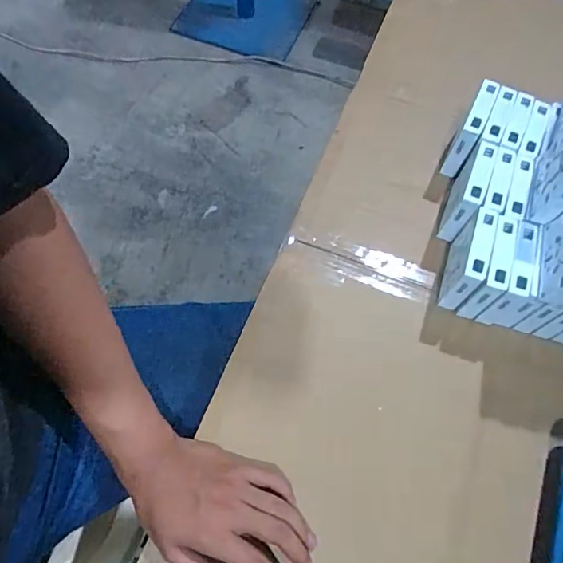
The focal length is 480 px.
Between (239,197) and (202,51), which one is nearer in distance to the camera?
(239,197)

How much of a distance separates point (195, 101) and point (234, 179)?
35.2 centimetres

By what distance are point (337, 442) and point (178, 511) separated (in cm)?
17.1

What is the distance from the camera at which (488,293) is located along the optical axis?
18.85 inches

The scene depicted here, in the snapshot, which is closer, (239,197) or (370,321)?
(370,321)

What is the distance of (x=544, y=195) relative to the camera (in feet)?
1.570

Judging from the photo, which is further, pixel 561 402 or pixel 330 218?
pixel 330 218

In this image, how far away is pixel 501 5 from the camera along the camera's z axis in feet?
2.386

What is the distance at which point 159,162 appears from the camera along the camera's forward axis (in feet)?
5.094

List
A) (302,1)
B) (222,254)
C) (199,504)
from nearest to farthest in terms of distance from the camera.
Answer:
(199,504) → (222,254) → (302,1)

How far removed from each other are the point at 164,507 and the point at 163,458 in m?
0.041

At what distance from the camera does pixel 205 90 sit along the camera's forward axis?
1.664 meters

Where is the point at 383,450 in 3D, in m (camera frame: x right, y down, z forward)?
(0.105, 0.174, 0.491)

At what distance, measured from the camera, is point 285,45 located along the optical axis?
1.861m

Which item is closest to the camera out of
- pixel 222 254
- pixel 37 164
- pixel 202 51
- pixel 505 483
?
pixel 37 164

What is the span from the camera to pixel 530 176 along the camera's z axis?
20.49 inches

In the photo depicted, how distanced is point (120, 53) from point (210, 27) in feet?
1.314

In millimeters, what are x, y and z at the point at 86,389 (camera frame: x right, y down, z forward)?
(-162, 90, 398)

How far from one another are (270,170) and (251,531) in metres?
1.278

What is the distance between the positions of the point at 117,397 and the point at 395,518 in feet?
0.955

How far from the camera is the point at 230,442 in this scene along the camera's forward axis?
0.480m

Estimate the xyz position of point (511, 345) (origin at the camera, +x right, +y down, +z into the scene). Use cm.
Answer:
(25.9, 7.2, 53.8)

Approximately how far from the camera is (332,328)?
525 millimetres
